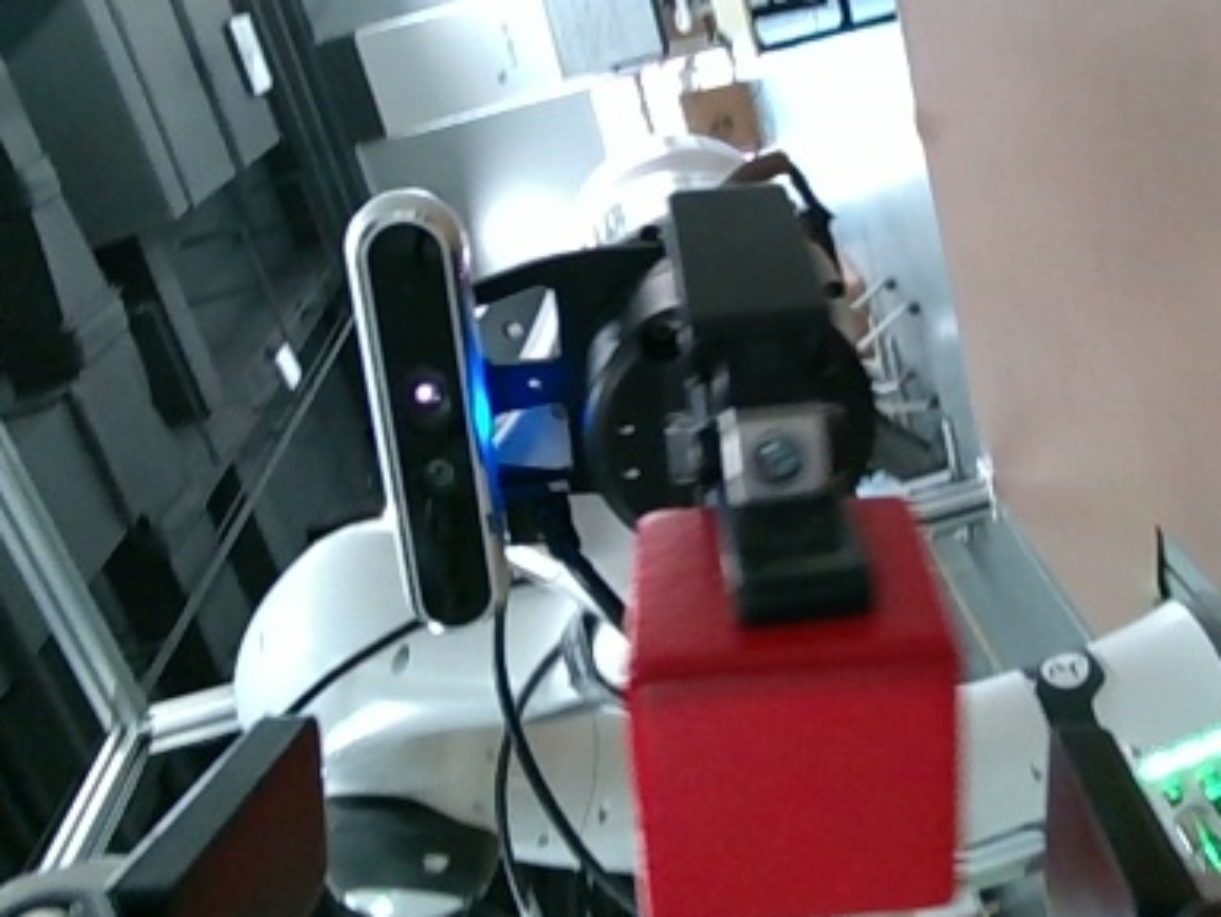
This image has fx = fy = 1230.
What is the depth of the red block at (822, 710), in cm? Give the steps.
Actual span ~ 4.9 cm
Edge pixels: (628, 723), (954, 702)
Span in the image = sqrt((954 - 628)**2 + (723 - 702)**2) = 327 px
Depth = focal length * actual span / span in the image = 1230 * 4.9 / 327 = 18.4 cm
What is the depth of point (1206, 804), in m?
0.903
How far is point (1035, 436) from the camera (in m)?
1.316
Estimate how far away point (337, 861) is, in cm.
66.7
